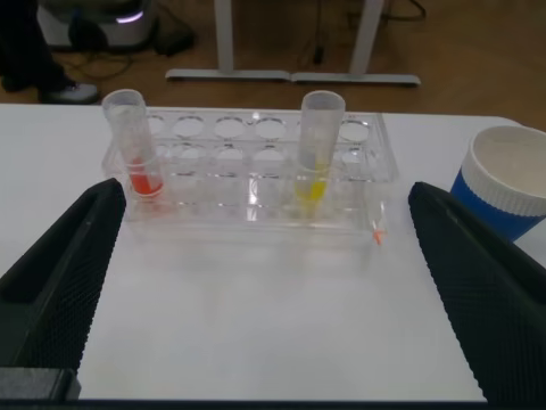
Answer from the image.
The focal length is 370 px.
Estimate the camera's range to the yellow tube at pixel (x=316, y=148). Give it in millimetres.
298

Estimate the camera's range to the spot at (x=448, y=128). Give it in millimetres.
453

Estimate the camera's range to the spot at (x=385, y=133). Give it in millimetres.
333

